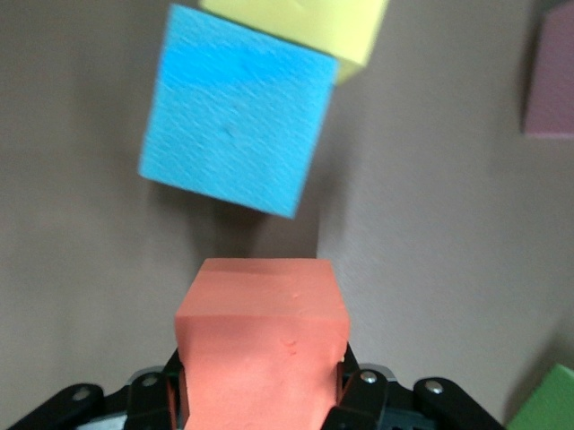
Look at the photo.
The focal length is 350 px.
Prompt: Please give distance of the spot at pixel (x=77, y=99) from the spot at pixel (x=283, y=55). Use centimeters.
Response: 11.9

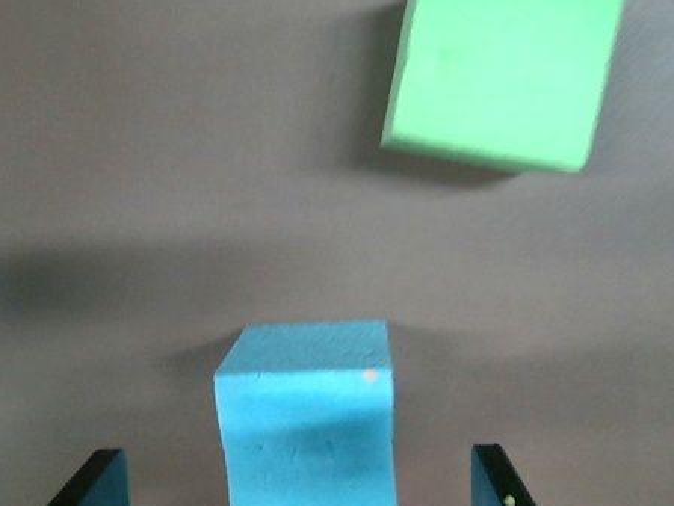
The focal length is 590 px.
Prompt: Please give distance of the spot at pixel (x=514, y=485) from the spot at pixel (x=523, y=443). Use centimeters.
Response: 13.6

